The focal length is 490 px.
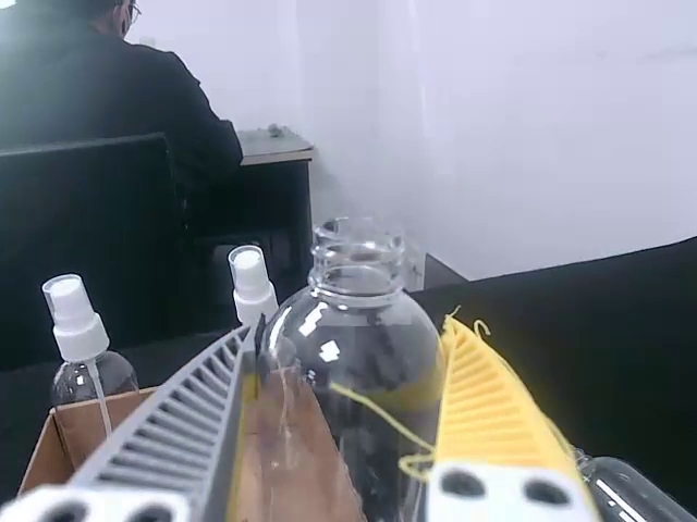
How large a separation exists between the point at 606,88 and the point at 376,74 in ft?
2.35

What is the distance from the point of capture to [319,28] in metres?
1.33

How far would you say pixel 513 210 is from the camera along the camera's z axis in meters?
0.95

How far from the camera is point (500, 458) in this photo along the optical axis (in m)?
0.09

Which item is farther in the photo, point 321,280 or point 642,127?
point 642,127

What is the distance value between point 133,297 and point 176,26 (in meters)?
1.02

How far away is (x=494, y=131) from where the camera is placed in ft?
3.13

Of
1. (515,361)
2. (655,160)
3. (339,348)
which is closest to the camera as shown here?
(339,348)

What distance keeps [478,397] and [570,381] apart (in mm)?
385

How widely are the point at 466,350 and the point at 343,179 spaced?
1343 mm

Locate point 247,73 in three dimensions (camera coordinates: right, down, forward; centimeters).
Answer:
(-25.0, -51.5, 141.4)

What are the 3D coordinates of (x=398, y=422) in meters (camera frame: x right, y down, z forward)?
(0.013, 0.036, 0.107)

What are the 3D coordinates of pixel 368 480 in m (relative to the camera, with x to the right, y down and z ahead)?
(0.007, 0.049, 0.108)

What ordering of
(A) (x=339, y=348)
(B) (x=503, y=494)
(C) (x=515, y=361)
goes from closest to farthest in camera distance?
(B) (x=503, y=494)
(A) (x=339, y=348)
(C) (x=515, y=361)

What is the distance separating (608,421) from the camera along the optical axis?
1.242ft

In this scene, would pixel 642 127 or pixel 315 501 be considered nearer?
pixel 315 501

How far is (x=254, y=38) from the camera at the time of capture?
1.39 metres

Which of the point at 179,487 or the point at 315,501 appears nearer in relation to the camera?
the point at 179,487

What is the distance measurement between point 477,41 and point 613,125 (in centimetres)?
34.0

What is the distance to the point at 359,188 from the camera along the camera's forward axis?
143.4 cm

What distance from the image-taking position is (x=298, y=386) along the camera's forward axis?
0.358ft

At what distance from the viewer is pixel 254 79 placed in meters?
1.42

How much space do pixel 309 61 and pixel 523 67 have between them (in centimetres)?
67.2
